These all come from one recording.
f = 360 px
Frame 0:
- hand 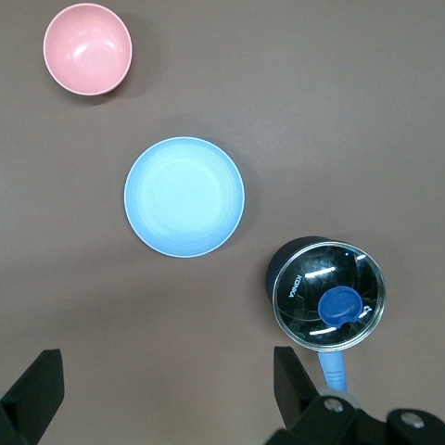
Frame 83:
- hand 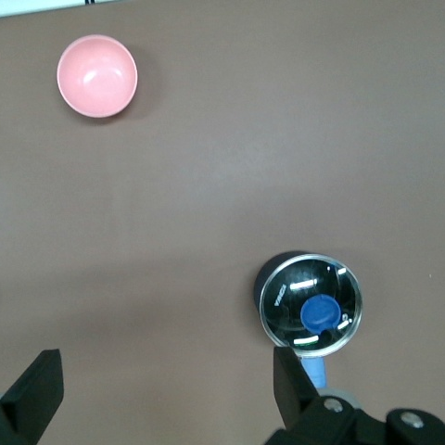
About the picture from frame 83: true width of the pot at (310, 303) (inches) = 7
